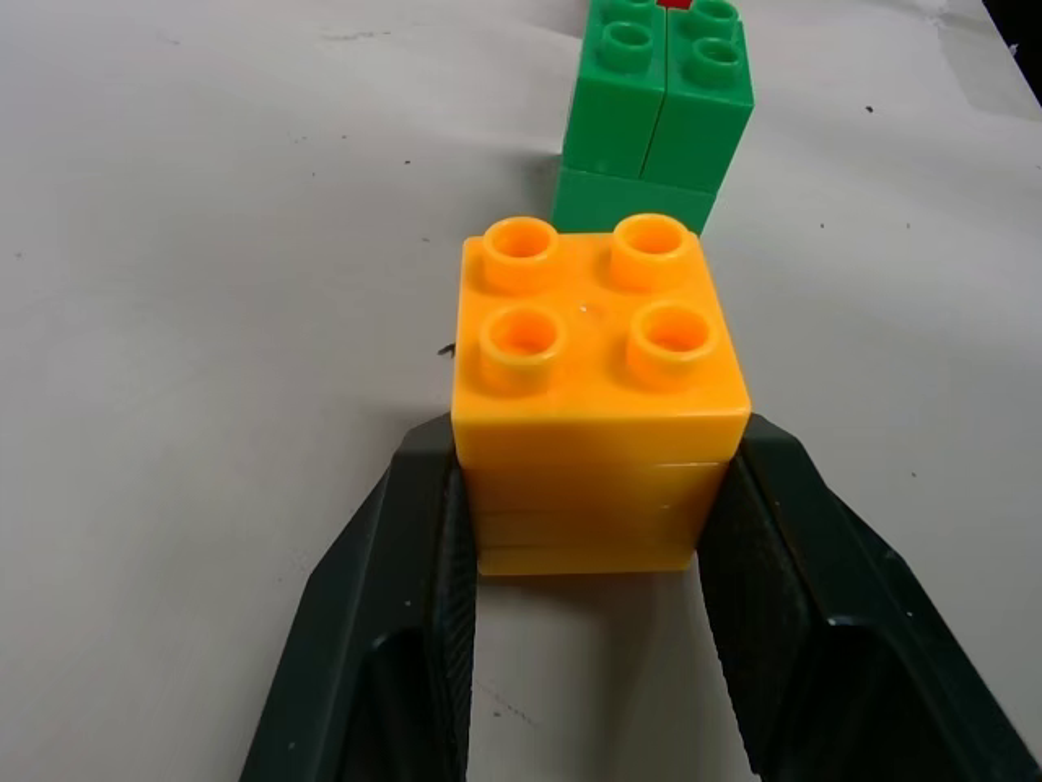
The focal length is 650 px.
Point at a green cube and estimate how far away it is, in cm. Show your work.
Pixel: (621, 85)
Edge pixels: (578, 77), (662, 94)
Apparent span = √((662 − 578)² + (94 − 77)²) = 86 px
True span ≈ 1.5 cm
Depth = focal length × true span ÷ apparent span = 650 × 1.5 ÷ 86 = 11.3 cm
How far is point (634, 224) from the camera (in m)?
0.087
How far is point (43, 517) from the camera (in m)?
0.095
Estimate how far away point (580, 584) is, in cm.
9.0
